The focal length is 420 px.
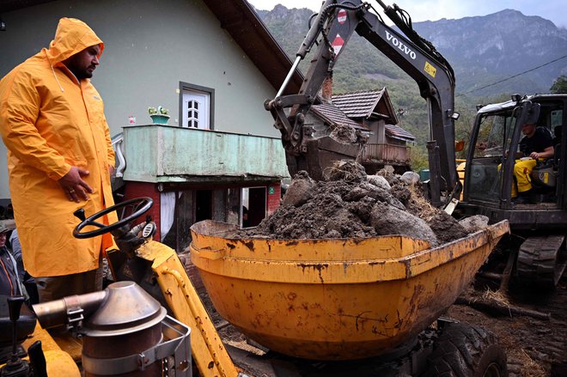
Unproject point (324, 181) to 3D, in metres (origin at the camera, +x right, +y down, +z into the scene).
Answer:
(0.34, -0.06, 3.54)

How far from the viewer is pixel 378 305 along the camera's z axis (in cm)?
200

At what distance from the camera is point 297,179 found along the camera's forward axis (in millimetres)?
3129

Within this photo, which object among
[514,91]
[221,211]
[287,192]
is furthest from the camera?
[514,91]

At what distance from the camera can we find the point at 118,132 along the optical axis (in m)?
7.74

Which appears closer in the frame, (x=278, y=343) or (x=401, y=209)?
(x=278, y=343)

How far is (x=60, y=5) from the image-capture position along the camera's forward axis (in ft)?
22.9

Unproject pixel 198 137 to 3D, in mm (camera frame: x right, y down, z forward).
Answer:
(-1513, -897, 7488)

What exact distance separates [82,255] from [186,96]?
23.7 feet

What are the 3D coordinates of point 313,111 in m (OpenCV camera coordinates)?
(1.08, -2.82, 15.42)

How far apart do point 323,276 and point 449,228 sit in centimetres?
137

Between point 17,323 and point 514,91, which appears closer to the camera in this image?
point 17,323

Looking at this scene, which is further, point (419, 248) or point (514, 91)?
point (514, 91)

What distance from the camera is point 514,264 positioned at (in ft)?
18.6

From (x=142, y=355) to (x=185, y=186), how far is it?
6.84 m

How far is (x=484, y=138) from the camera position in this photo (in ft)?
21.6

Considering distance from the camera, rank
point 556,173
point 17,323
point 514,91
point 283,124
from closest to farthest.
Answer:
1. point 17,323
2. point 283,124
3. point 556,173
4. point 514,91

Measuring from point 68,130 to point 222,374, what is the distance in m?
1.63

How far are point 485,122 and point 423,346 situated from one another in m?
4.77

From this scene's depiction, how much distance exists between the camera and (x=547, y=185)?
18.4 ft

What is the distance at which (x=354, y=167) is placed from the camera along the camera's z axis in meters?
3.38

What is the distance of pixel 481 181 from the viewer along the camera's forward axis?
630cm

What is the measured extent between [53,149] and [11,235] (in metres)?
2.61
